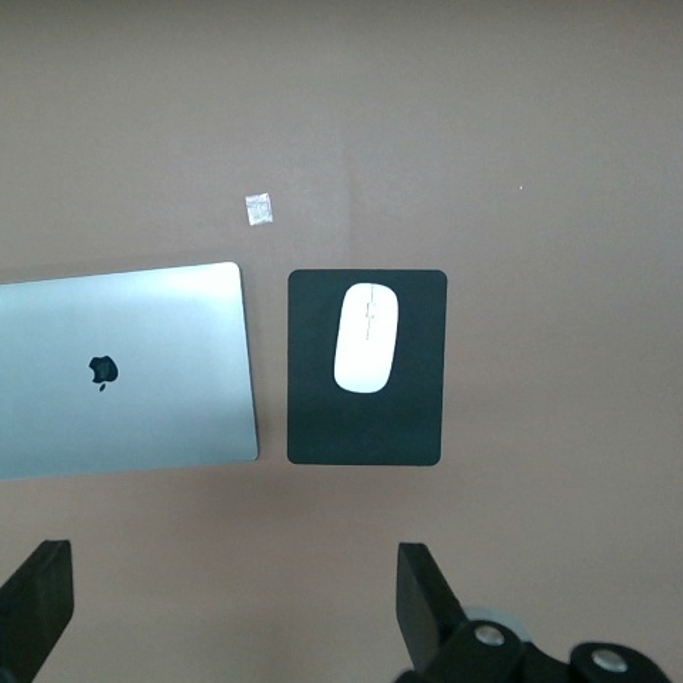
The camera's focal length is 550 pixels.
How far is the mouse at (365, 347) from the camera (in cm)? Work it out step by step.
Actual span ≈ 11.6 cm
Edge pixels: (360, 393), (373, 283)
Span in pixels = √((373 - 360)² + (393 - 283)²) = 111 px
Depth = focal length × actual span / span in pixels = 550 × 11.6 / 111 = 57.5 cm
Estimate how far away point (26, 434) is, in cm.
59.6
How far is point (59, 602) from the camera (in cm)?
14.4
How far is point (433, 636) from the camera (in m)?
0.115
